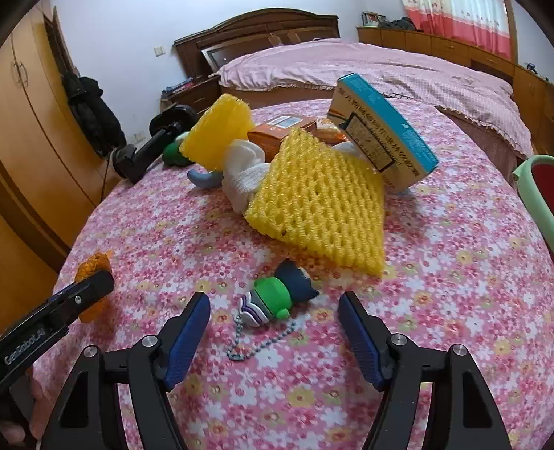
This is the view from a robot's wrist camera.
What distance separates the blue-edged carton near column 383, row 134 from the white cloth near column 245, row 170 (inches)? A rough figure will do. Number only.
4
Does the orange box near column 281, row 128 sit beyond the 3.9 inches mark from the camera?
yes
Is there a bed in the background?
Yes, there is.
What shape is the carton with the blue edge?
It is a rectangular box.
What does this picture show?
A gripper with dark jaws reaches over a pink floral cloth that holds a small green and dark object with a beaded chain, yellow cloths and some boxes, with a bed and wooden furniture behind.
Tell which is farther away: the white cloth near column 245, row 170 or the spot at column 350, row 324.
white cloth near column 245, row 170
